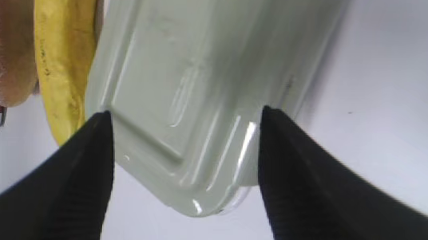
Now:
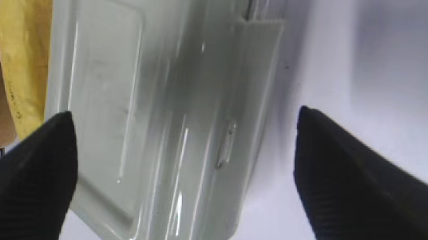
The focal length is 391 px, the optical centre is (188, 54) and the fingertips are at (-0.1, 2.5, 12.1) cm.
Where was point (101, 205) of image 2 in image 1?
[150, 147]
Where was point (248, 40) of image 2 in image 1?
[321, 7]
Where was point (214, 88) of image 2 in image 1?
[283, 46]
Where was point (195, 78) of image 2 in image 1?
[267, 37]
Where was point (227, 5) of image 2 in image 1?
out of view
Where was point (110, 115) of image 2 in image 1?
[172, 66]
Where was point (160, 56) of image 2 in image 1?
[235, 16]
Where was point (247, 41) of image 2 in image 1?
[320, 9]
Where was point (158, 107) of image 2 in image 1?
[225, 61]
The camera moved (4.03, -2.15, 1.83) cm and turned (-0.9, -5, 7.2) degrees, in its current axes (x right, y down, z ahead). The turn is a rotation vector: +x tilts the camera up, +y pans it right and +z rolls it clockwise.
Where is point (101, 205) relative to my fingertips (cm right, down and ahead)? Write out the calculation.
Match in image 1: (150, 147)
Lens distortion: small
Corrected for the turn = (150, 147) rotated by (0.9, 5, -7.2) degrees = (196, 142)
Disparity in x = 196 - 101 = 95 px
Pixels from centre = 196 - 188 = 8 px
Depth = (focal length · move right - pixels from centre · move ahead) / disparity = (391 · 4.03 - 8 · 1.83) / 95 = (1575.73 - 14.64) / 95 = 1561.09 / 95 = 16.4 cm
Right of the camera = (x - centre x) · depth / focal length = (101 - 188) · 16.4 / 391 = -3.6 cm
Down from the camera = (y - centre y) · depth / focal length = (205 - 54) · 16.4 / 391 = 6.3 cm
Offset = (right, down, depth) - fingertips = (-3.6, 6.3, 16.4) - (-0.1, 2.5, 12.1) = (-3.5, 3.8, 4.3) cm
Between the fingers? no
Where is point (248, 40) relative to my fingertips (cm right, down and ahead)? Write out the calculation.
Match in image 1: (321, 7)
Lens distortion: small
Corrected for the turn = (321, 7) rotated by (0.9, 5, -7.2) degrees = (353, -20)
Disparity in x = 353 - 248 = 105 px
Pixels from centre = 353 - 188 = 165 px
Depth = (focal length · move right - pixels from centre · move ahead) / disparity = (391 · 4.03 - 165 · 1.83) / 105 = (1575.73 - 301.95) / 105 = 1273.78 / 105 = 12.1 cm
Right of the camera = (x - centre x) · depth / focal length = (248 - 188) · 12.1 / 391 = 1.9 cm
Down from the camera = (y - centre y) · depth / focal length = (40 - 54) · 12.1 / 391 = -0.4 cm
Offset = (right, down, depth) - fingertips = (1.9, -0.4, 12.1) - (-0.1, 2.5, 12.1) = (2.0, -2.9, 0.0) cm
Between the fingers? no
